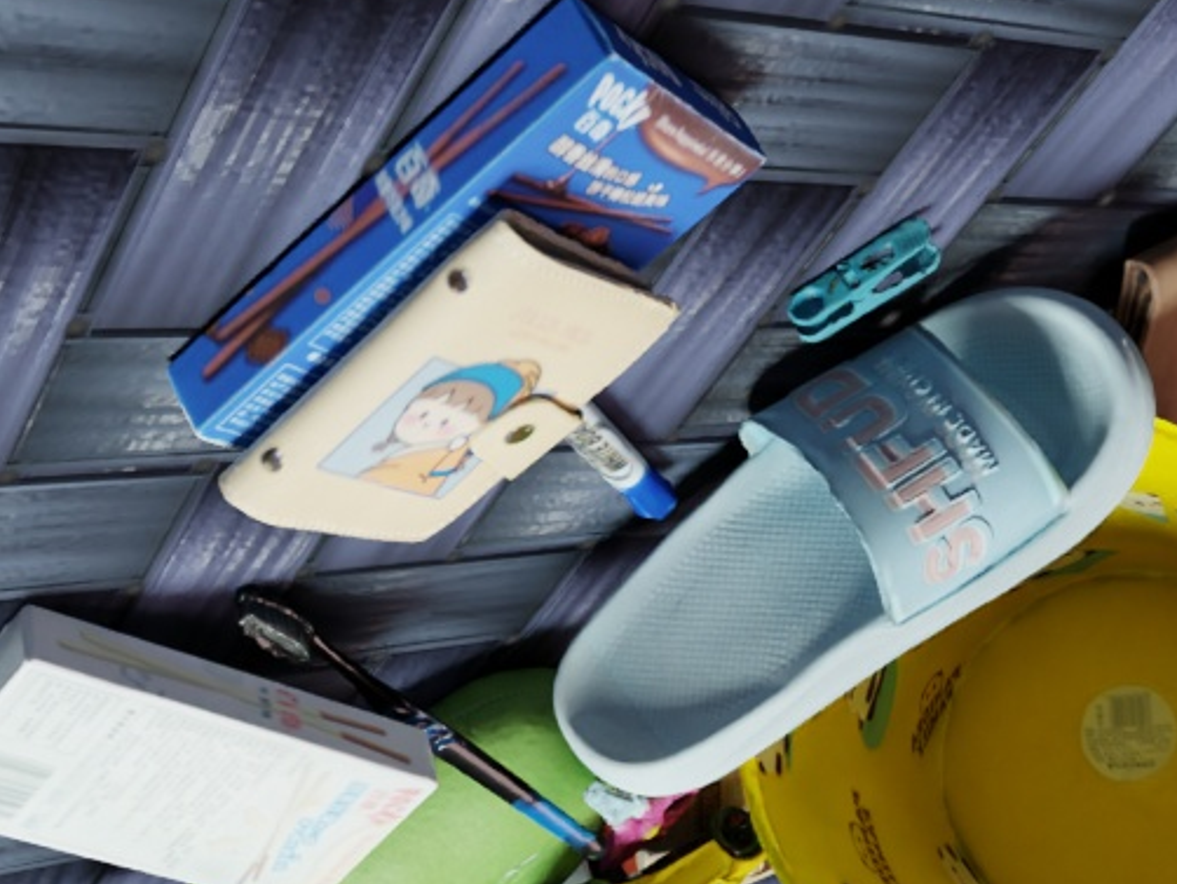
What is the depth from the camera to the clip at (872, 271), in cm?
72.2
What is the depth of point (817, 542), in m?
0.721
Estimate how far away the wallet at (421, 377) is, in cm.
60.2
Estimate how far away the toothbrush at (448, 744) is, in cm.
77.2
